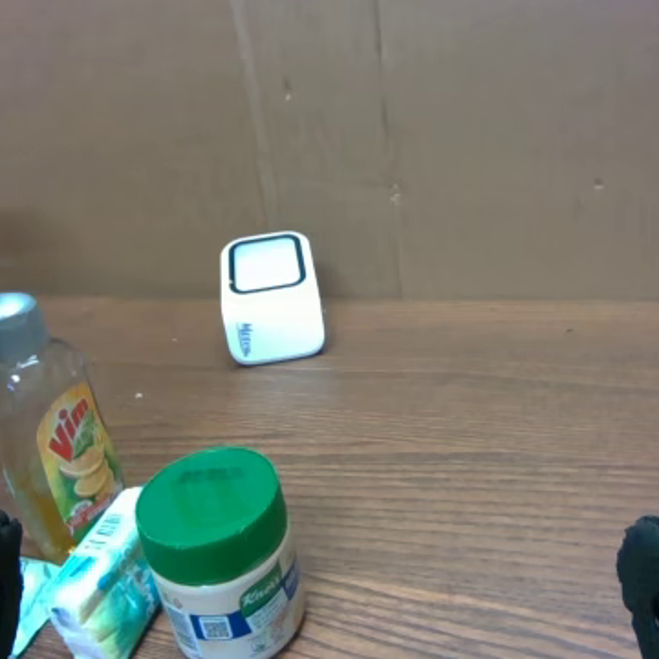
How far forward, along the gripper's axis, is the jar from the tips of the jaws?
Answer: 5.2 in
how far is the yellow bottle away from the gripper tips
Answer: 10.2 in
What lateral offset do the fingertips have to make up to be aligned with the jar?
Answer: 2.2 in left
